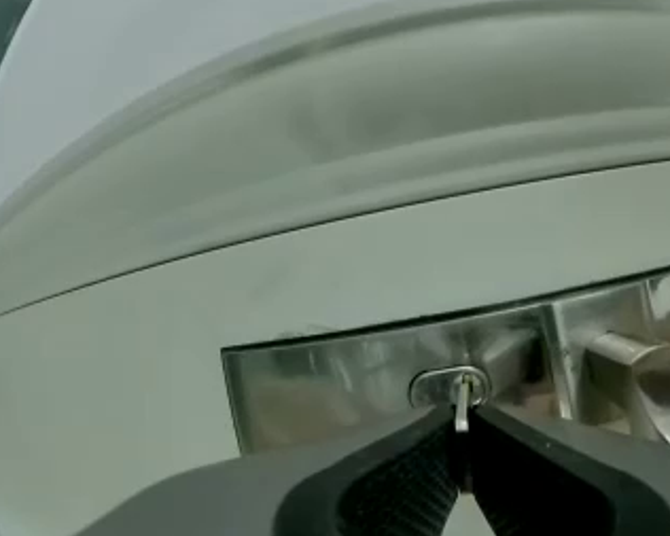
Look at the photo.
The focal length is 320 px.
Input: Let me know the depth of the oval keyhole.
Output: Estimated at 13.8 cm.
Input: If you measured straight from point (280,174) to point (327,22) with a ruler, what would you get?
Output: Best guess: 8.9 cm.
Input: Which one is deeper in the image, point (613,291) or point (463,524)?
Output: point (463,524)
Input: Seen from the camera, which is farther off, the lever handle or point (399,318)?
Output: That's point (399,318).
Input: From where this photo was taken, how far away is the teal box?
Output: I can't see the teal box here.
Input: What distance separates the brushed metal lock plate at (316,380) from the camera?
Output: About 16.6 cm.
